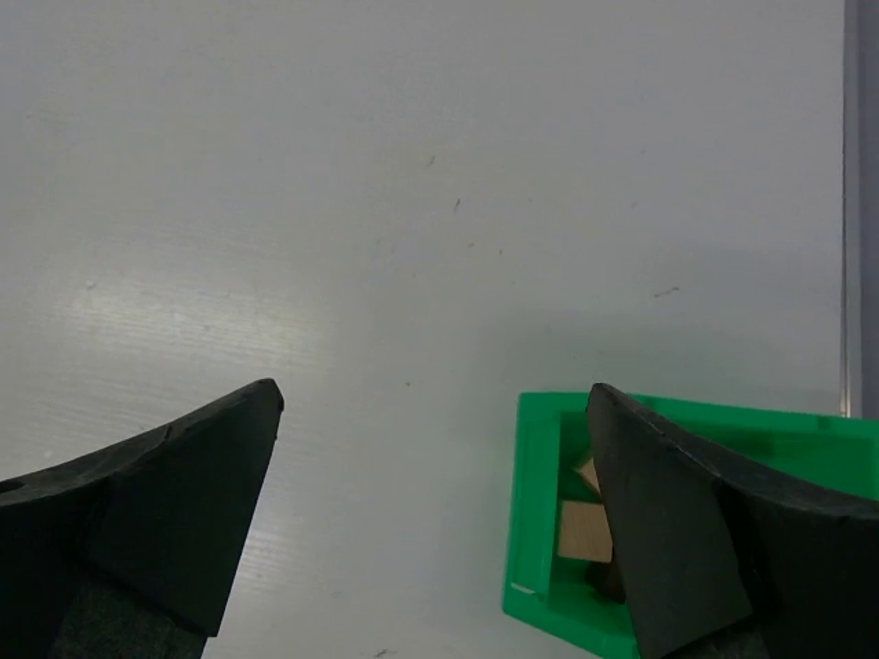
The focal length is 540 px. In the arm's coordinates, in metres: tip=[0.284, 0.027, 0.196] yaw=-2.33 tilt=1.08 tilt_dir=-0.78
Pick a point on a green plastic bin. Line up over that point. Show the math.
Green plastic bin: pixel (828, 452)
Where the gripper would land: (437, 418)
Error right in the picture ~ 0.206 m
Error up in the picture ~ -0.021 m
Picture right, in the arm's axes = (cos(yaw), sin(yaw)) = (cos(-2.33), sin(-2.33)) = (-0.688, -0.725)
Picture up, in the arm's axes = (-sin(yaw), cos(yaw)) = (0.725, -0.688)
Move = error right * picture right + error up * picture up = 0.206 * (-0.688, -0.725) + (-0.021) * (0.725, -0.688) = (-0.157, -0.135) m
Target = tip + move = (0.284, 0.027) + (-0.157, -0.135) = (0.127, -0.108) m
Length of the move = sqrt((-0.157)**2 + (-0.135)**2) = 0.207 m
Already lined up (within 0.02 m)? 0.207 >= 0.02, so no
